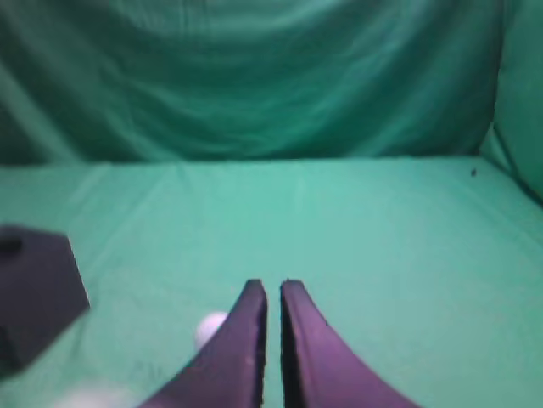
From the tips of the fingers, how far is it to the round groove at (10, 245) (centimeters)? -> ~31 cm.
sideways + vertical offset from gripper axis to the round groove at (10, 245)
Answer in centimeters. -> Left by 21 cm; down by 11 cm.
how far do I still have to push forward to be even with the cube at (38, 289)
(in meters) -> ~0.20 m.
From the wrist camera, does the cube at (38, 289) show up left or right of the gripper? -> Left.
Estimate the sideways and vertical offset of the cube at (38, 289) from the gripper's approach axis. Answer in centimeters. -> Left by 20 cm; down by 16 cm.
